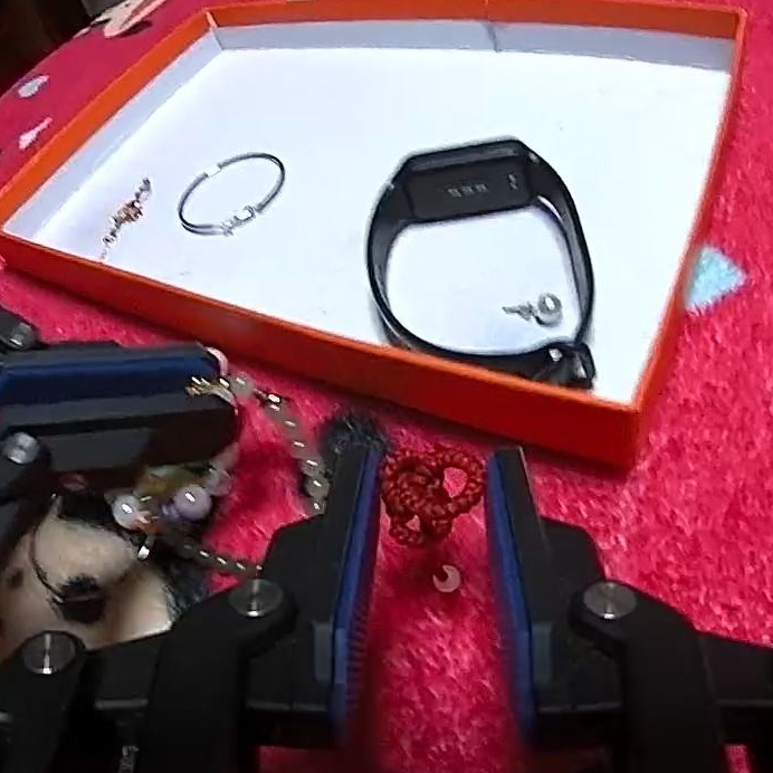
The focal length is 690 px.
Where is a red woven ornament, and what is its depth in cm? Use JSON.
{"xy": [412, 486], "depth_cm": 12.6}
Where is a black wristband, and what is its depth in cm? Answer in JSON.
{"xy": [480, 179], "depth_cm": 21.9}
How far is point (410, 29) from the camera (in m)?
0.318
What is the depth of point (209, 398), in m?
0.142
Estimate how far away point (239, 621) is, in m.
0.074
